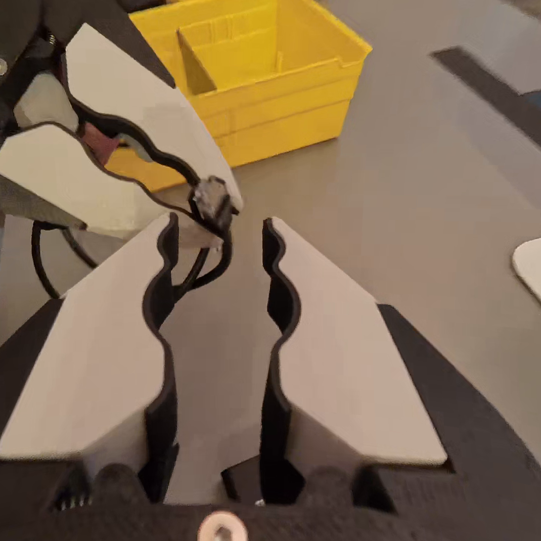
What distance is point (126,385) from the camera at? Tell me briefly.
The photo places point (126,385) at a depth of 2.8 in.
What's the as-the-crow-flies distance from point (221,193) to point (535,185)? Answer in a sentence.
Point (535,185) lies at a distance from point (221,193) of about 15.8 in.
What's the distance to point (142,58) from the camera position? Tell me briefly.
Point (142,58) appears at a camera distance of 5.9 in.
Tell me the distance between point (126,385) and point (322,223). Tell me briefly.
The distance of point (126,385) from point (322,223) is about 13.8 in.
